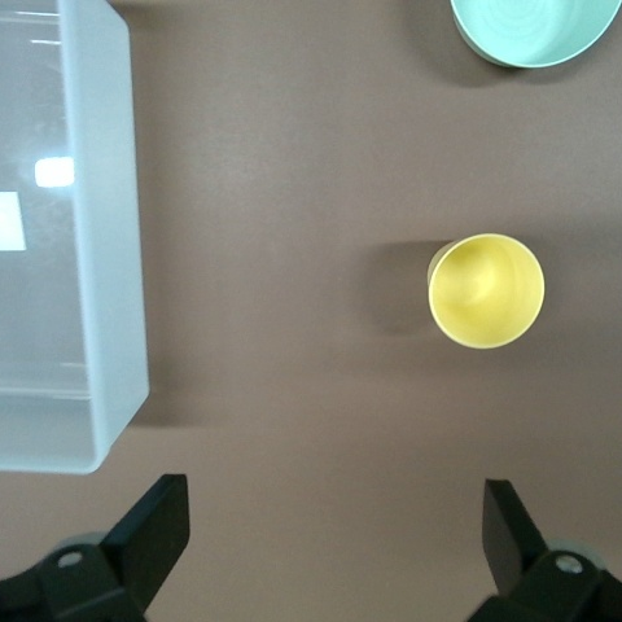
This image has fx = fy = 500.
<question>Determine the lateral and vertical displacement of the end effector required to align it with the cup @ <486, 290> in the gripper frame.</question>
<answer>10.6 cm right and 6.1 cm up</answer>
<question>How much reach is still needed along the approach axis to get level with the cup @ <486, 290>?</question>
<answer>25.1 cm</answer>
